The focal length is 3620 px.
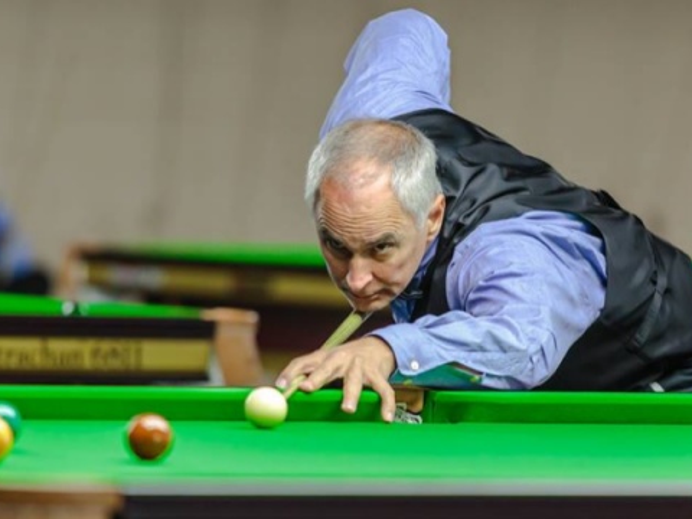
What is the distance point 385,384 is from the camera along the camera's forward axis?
15.6 ft

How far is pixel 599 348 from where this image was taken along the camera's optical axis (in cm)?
564

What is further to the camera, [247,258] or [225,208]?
[225,208]

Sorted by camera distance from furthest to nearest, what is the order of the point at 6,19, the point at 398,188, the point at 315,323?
the point at 6,19 → the point at 315,323 → the point at 398,188

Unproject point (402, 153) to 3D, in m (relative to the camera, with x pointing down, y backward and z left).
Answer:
(-0.16, -5.30, -0.08)

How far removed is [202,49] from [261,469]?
14.1 metres

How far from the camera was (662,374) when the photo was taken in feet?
19.7

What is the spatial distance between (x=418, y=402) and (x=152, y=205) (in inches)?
508

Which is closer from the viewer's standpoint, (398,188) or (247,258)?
(398,188)

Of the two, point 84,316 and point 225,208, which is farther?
point 225,208

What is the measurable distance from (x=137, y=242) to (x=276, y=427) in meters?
12.9

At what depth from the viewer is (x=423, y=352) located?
4.90 m

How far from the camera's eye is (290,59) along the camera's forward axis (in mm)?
17973

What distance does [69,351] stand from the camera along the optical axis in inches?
322

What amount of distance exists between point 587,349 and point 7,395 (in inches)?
52.7

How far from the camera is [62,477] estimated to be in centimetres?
352

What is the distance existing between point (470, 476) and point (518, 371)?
1318mm

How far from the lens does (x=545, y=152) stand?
1827 cm

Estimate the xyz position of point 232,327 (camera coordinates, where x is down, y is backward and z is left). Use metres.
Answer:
(0.16, -8.52, 0.27)

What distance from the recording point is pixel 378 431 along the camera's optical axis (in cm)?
449

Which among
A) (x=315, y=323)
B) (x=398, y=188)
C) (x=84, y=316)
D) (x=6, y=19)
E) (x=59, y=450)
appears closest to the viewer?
(x=59, y=450)

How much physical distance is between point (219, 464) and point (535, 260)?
56.9 inches

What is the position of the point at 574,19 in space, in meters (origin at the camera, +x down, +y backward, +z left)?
(-1.21, -18.22, -1.15)
